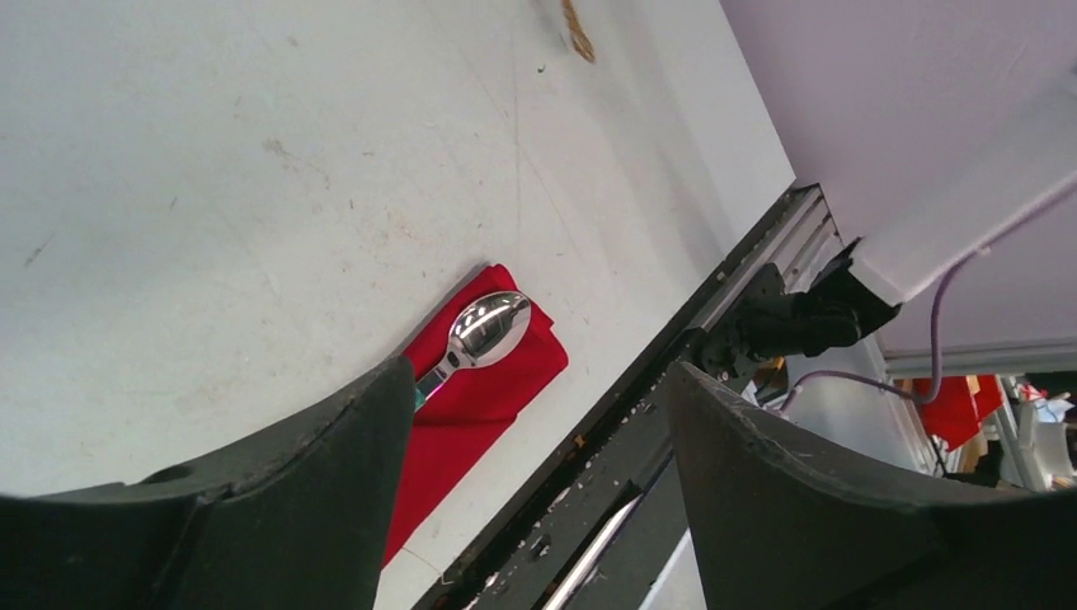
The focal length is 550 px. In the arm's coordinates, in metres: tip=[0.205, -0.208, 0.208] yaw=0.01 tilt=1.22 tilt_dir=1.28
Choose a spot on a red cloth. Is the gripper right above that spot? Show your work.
Red cloth: at (465, 416)
Spot straight below the gripper: (315, 406)
Offset right in the image ~ 0.088 m
Offset up in the image ~ -0.005 m
Image right, in the arm's axes = (cos(yaw), sin(yaw)) = (cos(0.01), sin(0.01)) = (1.000, 0.010)
Image up, in the arm's axes = (-sin(yaw), cos(yaw)) = (-0.010, 1.000)
Move = offset right * image right + offset up * image up = 0.088 * (1.000, 0.010) + (-0.005) * (-0.010, 1.000) = (0.088, -0.004) m
Goal = tip + move = (0.205, -0.208) + (0.088, -0.004) = (0.293, -0.212) m
Length of the move = sqrt(0.088**2 + (-0.004)**2) = 0.088 m
Lined up (within 0.02 m)? 0.088 >= 0.02, so no
